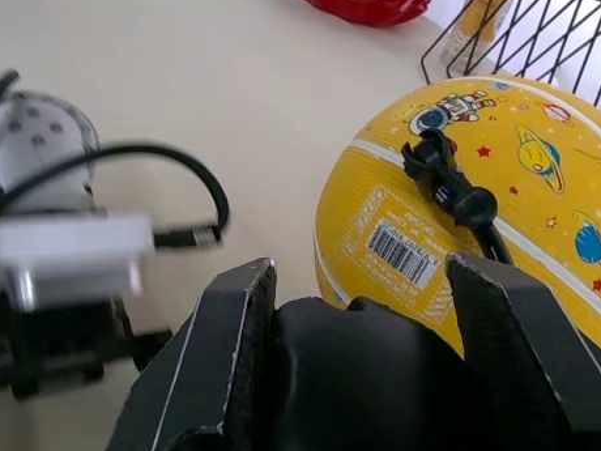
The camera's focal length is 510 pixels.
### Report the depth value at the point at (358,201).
roughly 223 mm

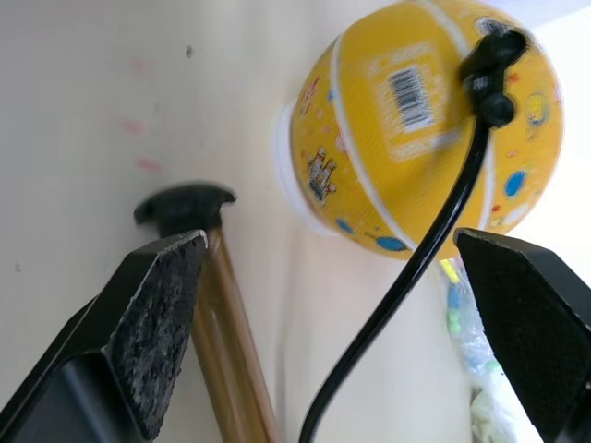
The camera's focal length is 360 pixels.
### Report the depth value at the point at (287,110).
roughly 274 mm

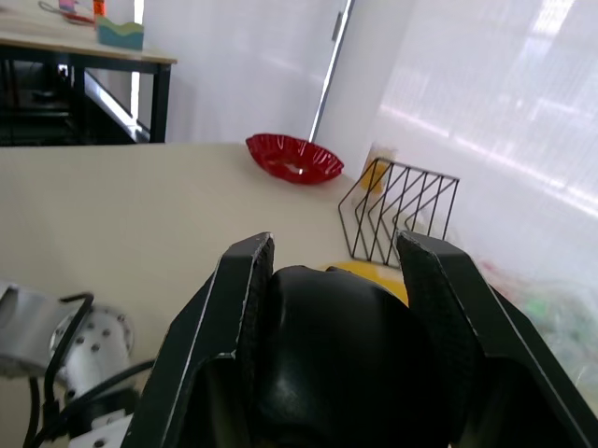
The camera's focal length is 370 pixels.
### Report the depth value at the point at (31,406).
roughly 305 mm

